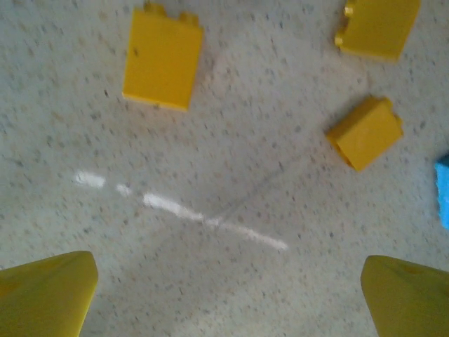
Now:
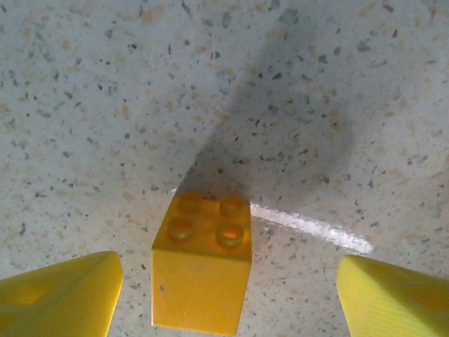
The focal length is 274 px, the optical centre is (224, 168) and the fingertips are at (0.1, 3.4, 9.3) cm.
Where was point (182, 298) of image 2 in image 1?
[150, 64]
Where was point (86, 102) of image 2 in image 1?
out of view
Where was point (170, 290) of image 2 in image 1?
[142, 56]
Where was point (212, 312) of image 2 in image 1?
[172, 81]
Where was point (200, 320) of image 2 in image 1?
[162, 90]
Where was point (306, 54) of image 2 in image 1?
out of view
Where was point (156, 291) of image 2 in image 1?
[130, 55]
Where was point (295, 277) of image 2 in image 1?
[230, 110]
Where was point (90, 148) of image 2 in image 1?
out of view
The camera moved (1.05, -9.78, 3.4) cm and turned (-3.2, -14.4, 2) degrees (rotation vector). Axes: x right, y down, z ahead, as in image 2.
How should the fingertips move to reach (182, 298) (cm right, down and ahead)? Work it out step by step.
Match in image 1: (150, 64)
Lens distortion: small
With the camera's turn undone = (150, 64) rotated by (3.2, 14.4, -2) degrees = (216, 52)
Disparity in y = 52 - 298 = -246 px
Pixels from centre = 52 - 168 = -116 px
Depth = (focal length * move down - pixels from centre * move ahead) / disparity = (274 * (-9.78) - (-116) * 3.4) / (-246) = (-2679.72 - (-394.4)) / (-246) = -2285.32 / (-246) = 9.3 cm
Right of the camera = (x - centre x) * depth / focal length = (182 - 224) * 9.3 / 274 = -1.4 cm
Down from the camera = (y - centre y) * depth / focal length = (298 - 168) * 9.3 / 274 = 4.4 cm
From the fingertips = (right, down, depth) - fingertips = (-1.4, 4.4, 9.3) - (0.1, 3.4, 9.3) = (-1.5, 1.0, 0.0) cm
Would closing now pinch that exact spot? yes
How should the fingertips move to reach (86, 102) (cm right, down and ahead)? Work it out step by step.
Match in image 1: out of view, so can't triangulate
Depth ~ 9.7 cm
Right of the camera = (x - centre x) * depth / focal length = (86 - 224) * 9.7 / 274 = -4.9 cm
Down from the camera = (y - centre y) * depth / focal length = (102 - 168) * 9.7 / 274 = -2.3 cm
From the fingertips = (right, down, depth) - fingertips = (-4.9, -2.3, 9.7) - (0.1, 3.4, 9.3) = (-5.0, -5.7, 0.4) cm
Would closing now pinch that exact spot? no
